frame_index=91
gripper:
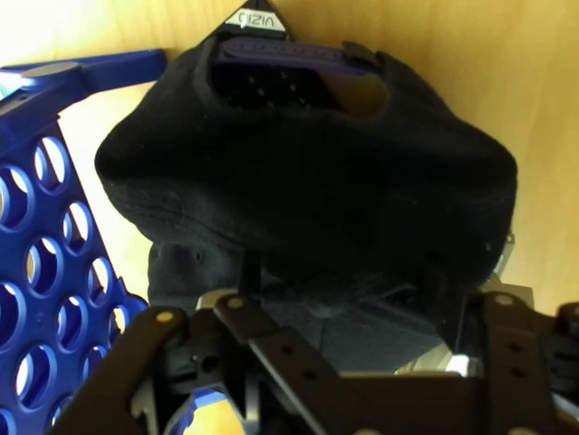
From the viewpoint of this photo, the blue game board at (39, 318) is 18.7cm away.
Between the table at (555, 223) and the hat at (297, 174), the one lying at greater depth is the table.
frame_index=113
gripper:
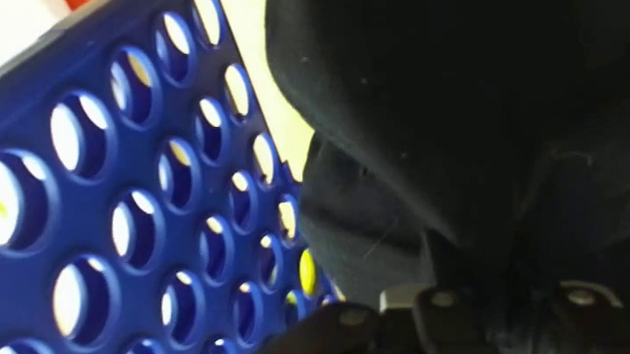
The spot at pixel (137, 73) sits 22.2cm from the camera.
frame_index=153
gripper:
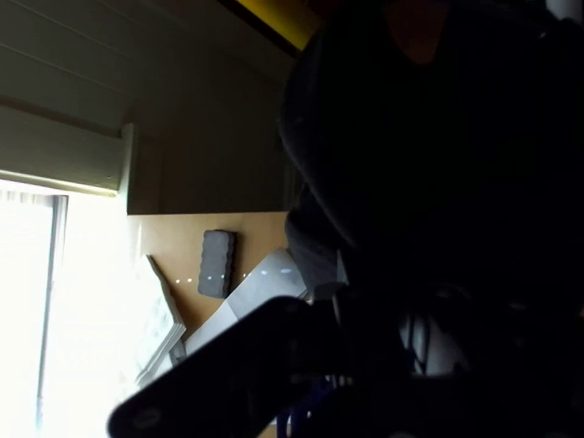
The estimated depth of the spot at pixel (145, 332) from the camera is 79.2cm.
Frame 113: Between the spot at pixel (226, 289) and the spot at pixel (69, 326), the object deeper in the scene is the spot at pixel (226, 289).
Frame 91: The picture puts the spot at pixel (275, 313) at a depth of 16.2cm.
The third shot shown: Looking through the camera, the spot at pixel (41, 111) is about 82.0cm away.
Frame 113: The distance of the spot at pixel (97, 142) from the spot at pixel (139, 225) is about 3.1cm.
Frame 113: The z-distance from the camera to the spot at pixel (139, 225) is 21.4cm.
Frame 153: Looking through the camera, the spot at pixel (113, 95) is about 94.0cm away.
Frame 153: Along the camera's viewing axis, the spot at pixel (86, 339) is 89.4cm out.
